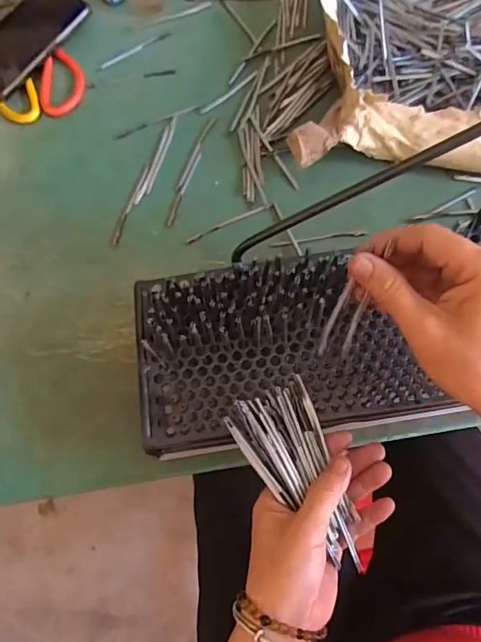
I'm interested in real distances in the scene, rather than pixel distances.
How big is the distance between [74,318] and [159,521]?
0.664m

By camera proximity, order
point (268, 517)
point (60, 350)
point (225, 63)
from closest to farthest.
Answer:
point (268, 517), point (60, 350), point (225, 63)

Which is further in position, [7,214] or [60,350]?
[7,214]

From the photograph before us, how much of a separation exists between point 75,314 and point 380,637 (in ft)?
1.383

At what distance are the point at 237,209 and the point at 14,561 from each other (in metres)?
0.931

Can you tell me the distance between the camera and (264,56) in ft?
1.902

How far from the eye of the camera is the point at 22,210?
1.777ft

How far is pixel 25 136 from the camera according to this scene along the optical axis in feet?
1.895

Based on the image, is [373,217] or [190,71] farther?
[190,71]

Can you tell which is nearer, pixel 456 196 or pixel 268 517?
pixel 268 517

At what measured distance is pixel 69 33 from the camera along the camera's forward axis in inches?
23.85

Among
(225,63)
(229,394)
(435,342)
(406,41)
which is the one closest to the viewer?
(435,342)

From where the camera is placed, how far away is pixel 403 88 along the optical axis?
20.27 inches

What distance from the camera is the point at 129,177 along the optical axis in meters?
0.545

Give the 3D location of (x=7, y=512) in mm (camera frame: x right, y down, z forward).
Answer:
(-520, 434, 1025)

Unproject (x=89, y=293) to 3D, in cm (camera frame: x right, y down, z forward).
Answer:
(-15.7, -2.6, 49.8)

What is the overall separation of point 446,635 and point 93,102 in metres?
0.667

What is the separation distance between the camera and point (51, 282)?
0.507 meters

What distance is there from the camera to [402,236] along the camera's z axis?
10.40 inches

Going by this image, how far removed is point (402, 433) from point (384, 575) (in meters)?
0.134

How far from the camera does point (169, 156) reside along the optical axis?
546mm

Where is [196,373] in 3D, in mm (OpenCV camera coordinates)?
(-34, 43, 364)

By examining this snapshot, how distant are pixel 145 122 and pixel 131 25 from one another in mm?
140
